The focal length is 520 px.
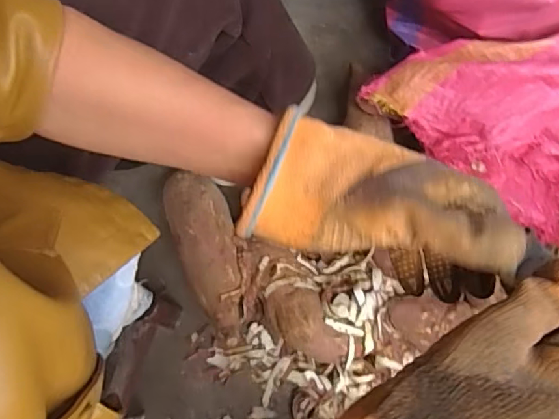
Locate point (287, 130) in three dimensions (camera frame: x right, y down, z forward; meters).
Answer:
(0.006, -0.048, 0.308)

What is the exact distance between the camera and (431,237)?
0.922 ft

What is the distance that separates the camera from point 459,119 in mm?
730

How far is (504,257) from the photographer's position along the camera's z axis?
268 mm

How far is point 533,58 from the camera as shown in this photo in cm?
69.2

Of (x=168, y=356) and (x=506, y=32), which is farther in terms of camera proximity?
(x=168, y=356)

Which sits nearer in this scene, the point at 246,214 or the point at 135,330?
the point at 246,214

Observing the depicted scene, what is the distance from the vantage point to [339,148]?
315 mm

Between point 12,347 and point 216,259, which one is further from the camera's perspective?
point 216,259

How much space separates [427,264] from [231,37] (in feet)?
0.947

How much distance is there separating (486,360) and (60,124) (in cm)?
28.7

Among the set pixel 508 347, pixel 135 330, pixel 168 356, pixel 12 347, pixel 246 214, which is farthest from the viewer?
pixel 168 356

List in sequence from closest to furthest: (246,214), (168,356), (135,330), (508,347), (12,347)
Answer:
(12,347), (508,347), (246,214), (135,330), (168,356)

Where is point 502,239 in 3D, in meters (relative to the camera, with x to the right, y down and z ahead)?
(0.119, 0.016, 0.266)

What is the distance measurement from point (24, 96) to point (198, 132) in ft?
0.320

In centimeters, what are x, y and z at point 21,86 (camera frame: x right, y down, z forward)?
(-14.4, -7.2, 31.2)

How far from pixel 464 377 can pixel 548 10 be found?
0.629m

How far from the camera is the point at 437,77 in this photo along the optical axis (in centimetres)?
71.5

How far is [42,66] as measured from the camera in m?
0.315

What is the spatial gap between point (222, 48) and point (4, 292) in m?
0.367

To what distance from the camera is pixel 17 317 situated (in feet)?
0.651

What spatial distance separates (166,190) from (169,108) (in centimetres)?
49.8

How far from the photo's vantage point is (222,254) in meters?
0.755
